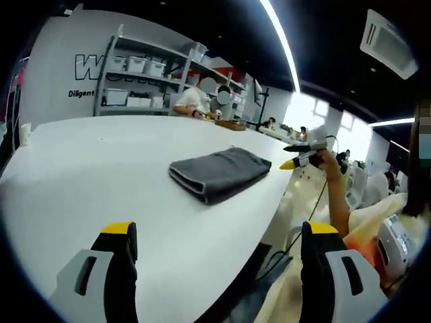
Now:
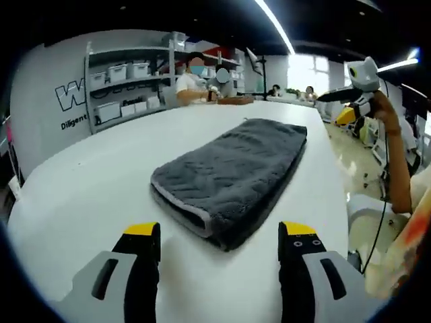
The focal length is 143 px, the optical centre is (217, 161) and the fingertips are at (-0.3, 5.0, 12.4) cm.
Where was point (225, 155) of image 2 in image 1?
[214, 166]
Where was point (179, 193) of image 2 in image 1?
[190, 175]
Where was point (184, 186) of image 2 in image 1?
[191, 173]
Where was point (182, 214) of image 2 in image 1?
[188, 184]
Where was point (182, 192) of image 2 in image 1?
[192, 175]
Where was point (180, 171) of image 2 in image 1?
[188, 166]
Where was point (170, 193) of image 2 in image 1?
[186, 174]
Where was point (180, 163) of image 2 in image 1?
[188, 163]
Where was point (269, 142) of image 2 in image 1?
[241, 165]
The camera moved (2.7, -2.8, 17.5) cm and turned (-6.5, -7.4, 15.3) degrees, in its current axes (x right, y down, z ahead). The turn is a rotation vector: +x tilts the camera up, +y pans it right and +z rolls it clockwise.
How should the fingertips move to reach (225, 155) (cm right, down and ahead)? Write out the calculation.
Match in image 1: (214, 166)
Lens distortion: small
Without the rotation = (214, 166) rotated by (6.5, 7.4, -15.3) degrees = (232, 148)
Parallax in x = 232 - 225 = 7 px, too small to triangulate
Depth by eye: about 22.9 cm
Right of the camera = (x - centre x) * depth / focal length = (225 - 217) * 22.9 / 143 = 1.3 cm
Down from the camera = (y - centre y) * depth / focal length = (155 - 161) * 22.9 / 143 = -1.0 cm
Offset = (right, down, depth) - fingertips = (1.3, -1.0, 22.9) - (-0.3, 5.0, 12.4) = (1.6, -6.0, 10.5) cm
Between the fingers? no
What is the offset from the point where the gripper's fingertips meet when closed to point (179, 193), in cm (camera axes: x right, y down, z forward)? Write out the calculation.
Match in image 1: (190, 175)
Lens distortion: small
Without the rotation = (190, 175) rotated by (6.5, 7.4, -15.3) degrees = (211, 163)
Parallax in x = 211 - 179 = 32 px
Pixels from centre = 211 - 217 = -6 px
Depth = (focal length * move right - pixels from centre * move ahead) / parallax = (143 * 2.7 - (-6) * 17.5) / 32 = (386.1 - (-105)) / 32 = 491.1 / 32 = 15.3 cm
Right of the camera: about -4.3 cm
Down from the camera: about 3.6 cm
Offset = (right, down, depth) - fingertips = (-4.3, 3.6, 15.3) - (-0.3, 5.0, 12.4) = (-4.0, -1.4, 2.9) cm
Between the fingers? no
